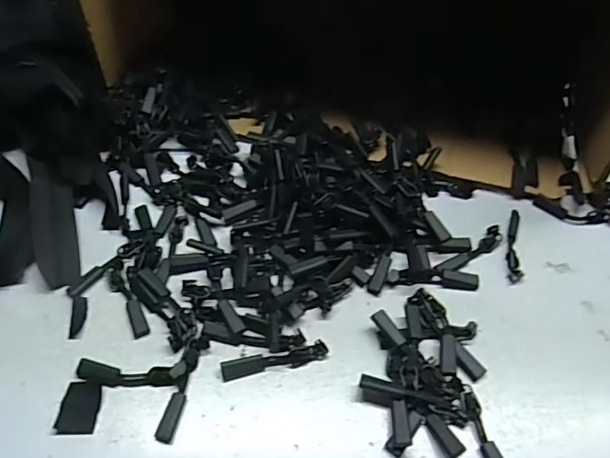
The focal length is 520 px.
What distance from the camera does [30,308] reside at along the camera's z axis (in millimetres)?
305

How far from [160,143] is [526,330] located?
279 millimetres

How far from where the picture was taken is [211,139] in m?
0.386

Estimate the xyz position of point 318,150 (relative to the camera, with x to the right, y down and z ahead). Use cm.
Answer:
(1.0, -5.6, 36.9)

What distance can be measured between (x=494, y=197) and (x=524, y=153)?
1.97 inches

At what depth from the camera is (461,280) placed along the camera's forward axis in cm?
31.9

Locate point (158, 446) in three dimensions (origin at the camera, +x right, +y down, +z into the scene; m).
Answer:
(-0.073, 0.108, 0.256)

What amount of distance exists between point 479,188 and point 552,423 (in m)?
0.167

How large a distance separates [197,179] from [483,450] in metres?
0.245

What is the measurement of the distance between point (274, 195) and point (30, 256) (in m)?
0.155

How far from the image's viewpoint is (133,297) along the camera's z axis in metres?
0.310

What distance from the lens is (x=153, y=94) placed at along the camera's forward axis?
1.289 feet

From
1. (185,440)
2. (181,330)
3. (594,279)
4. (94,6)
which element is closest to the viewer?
(185,440)

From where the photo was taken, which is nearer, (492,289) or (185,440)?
(185,440)

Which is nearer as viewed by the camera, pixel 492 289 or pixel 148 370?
pixel 148 370

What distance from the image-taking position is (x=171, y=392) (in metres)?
0.272

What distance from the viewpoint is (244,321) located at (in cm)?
29.3

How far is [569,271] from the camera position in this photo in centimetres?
33.0

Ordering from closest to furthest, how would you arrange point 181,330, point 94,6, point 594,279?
point 181,330 → point 594,279 → point 94,6

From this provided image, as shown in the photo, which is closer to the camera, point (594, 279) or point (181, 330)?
point (181, 330)

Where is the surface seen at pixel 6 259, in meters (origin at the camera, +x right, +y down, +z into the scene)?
(-0.180, 0.019, 0.312)

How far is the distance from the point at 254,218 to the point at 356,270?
7.8 cm

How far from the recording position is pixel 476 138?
400mm
